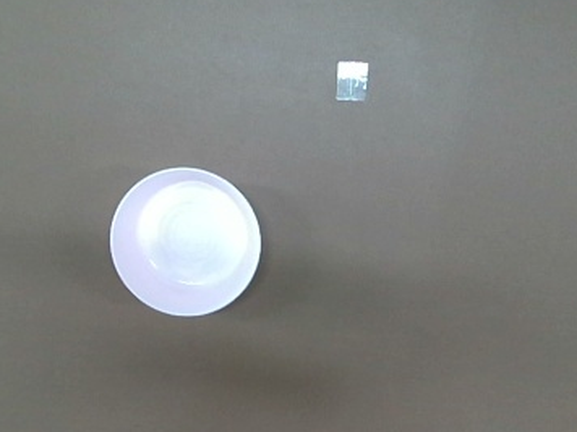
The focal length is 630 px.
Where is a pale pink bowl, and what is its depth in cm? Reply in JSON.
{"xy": [185, 243], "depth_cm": 54.0}
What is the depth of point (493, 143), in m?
0.52
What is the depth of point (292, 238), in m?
0.54
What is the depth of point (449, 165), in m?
0.52
